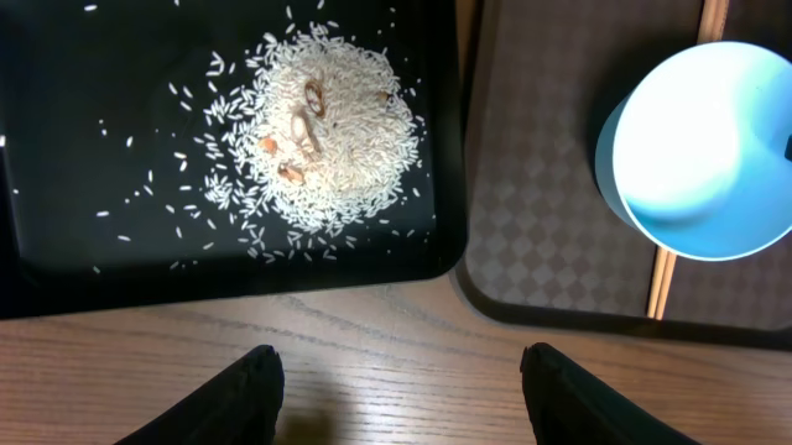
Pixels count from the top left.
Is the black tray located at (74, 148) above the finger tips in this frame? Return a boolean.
True.
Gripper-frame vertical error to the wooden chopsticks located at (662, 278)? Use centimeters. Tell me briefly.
The gripper should go 8.7 centimeters down.
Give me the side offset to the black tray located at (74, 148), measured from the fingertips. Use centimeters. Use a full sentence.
The lateral move that lines the hand up with the black tray located at (74, 148) is 19.2 centimeters left.
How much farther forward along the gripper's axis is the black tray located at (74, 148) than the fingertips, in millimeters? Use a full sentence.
The axial distance from the jaws to the black tray located at (74, 148) is 160 millimeters.
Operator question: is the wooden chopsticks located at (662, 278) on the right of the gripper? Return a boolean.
true
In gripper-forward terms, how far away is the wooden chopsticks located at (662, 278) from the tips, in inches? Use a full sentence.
In the gripper's forward direction, the gap from the tips to the wooden chopsticks located at (662, 278) measures 6.5 inches.
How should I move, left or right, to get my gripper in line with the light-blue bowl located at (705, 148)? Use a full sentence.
The light-blue bowl located at (705, 148) lies to the gripper's right.
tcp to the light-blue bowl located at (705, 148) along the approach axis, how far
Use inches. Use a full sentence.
The forward distance from the fingertips along the gripper's axis to the light-blue bowl located at (705, 148) is 7.6 inches.
